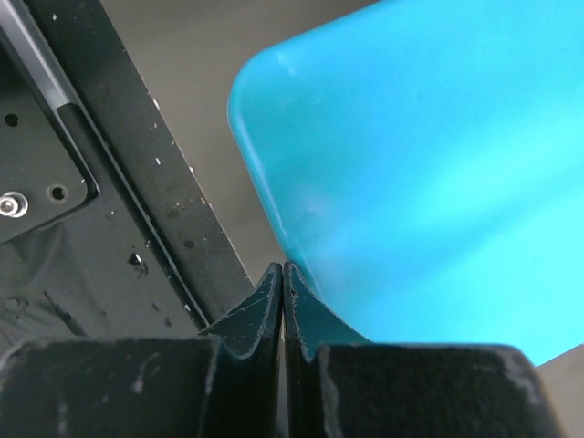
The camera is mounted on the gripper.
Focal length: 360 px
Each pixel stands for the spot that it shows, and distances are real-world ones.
direct distance the point at <435, 99>–the point at <334, 296>	9.8 cm.
direct distance the point at <344, 247>–the point at <224, 125>	9.6 cm.
direct distance the point at <260, 106>–the point at <319, 162>	3.4 cm.
range to the point at <365, 164>	15.5 cm.
deeper of the point at <224, 125> and the point at <319, 162>	The point at <224, 125>.
measured depth of the point at <344, 247>	15.9 cm.
the point at <435, 99> range from camera	15.6 cm.
measured depth of the point at <334, 296>	15.9 cm.
